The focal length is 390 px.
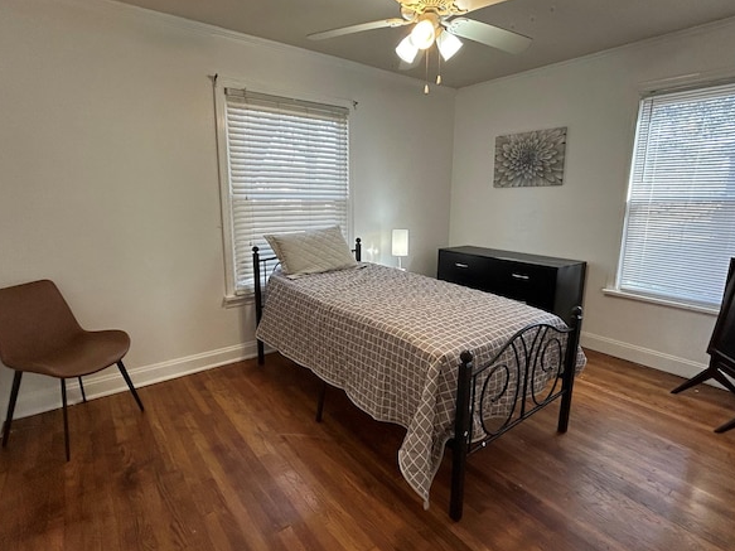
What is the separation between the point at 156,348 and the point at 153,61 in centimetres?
195

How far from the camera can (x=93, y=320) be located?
2.53 meters

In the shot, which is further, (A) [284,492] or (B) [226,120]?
(B) [226,120]

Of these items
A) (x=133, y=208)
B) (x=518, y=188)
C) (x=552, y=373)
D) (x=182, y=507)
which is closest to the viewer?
(x=182, y=507)

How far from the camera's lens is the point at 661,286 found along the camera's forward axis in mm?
3009

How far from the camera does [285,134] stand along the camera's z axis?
311 centimetres

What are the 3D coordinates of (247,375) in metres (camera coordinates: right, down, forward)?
(-0.91, 0.76, 2.96)

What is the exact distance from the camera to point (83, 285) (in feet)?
8.10

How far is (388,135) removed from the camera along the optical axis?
376 centimetres

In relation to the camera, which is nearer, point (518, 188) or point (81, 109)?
point (81, 109)

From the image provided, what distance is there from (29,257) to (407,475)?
2.45 meters

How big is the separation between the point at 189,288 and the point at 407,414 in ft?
6.40

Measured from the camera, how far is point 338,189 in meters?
3.51

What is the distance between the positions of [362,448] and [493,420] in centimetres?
77

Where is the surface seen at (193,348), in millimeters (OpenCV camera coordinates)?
(-1329, 558, 2967)

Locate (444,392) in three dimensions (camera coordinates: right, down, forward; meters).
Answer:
(0.32, 0.48, 1.60)

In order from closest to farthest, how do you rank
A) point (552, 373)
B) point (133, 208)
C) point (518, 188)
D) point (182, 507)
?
point (182, 507) → point (552, 373) → point (133, 208) → point (518, 188)

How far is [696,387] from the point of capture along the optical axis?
9.09ft

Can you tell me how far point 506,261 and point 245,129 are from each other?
241 centimetres

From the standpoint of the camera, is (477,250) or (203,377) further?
(477,250)

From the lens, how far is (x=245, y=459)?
2.01 meters

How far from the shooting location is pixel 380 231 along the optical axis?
12.8 feet

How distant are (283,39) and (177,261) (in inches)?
71.8
